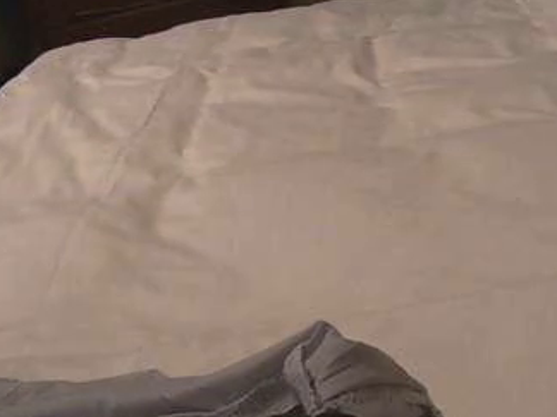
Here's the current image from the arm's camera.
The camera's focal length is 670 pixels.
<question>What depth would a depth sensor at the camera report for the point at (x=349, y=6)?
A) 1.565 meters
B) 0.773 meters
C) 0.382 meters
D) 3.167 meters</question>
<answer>A</answer>
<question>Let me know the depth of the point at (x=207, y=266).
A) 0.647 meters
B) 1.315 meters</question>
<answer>A</answer>
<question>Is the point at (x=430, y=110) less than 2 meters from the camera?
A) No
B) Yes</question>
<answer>B</answer>
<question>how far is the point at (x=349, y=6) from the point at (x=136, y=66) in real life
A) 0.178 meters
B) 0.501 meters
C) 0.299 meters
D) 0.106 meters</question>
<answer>B</answer>
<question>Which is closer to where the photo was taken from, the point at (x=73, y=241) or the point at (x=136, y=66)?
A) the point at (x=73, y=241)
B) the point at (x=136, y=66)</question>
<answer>A</answer>
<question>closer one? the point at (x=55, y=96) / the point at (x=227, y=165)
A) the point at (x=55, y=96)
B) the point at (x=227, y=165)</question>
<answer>B</answer>
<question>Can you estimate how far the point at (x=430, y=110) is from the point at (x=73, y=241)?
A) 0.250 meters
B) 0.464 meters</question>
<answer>B</answer>
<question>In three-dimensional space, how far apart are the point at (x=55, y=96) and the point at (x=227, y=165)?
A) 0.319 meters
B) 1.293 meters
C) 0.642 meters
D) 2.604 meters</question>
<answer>C</answer>
